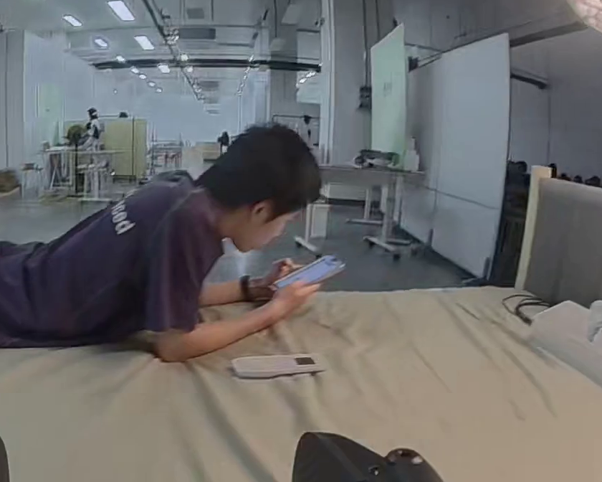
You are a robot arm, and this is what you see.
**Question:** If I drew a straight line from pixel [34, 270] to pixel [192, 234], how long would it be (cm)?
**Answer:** 31.2

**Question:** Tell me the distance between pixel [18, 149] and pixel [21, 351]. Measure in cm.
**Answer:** 666.7

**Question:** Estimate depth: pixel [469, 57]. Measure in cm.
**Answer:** 301.6

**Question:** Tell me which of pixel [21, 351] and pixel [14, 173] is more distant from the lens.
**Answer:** pixel [14, 173]

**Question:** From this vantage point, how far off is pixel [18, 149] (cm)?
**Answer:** 549.8

